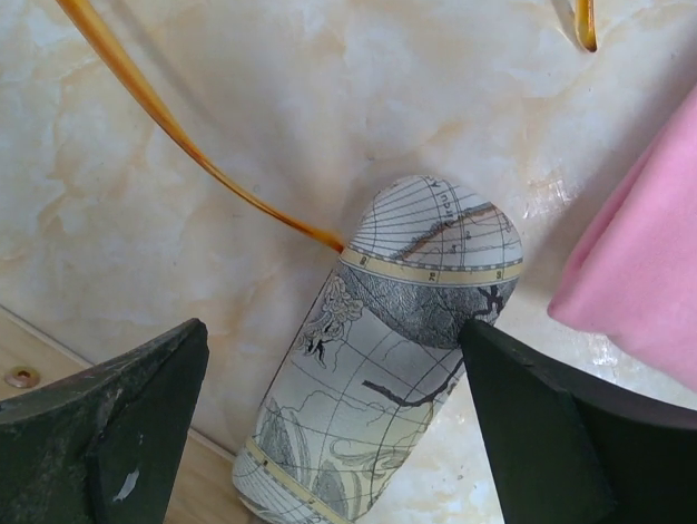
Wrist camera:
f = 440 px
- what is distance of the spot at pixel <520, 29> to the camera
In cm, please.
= 15.9
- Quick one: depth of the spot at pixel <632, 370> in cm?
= 17.8
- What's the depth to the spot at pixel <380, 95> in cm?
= 17.0
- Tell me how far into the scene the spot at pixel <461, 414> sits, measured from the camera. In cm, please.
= 19.2
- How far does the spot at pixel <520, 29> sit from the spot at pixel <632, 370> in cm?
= 14.2
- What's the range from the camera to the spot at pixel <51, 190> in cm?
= 19.7
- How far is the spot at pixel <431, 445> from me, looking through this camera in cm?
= 19.7
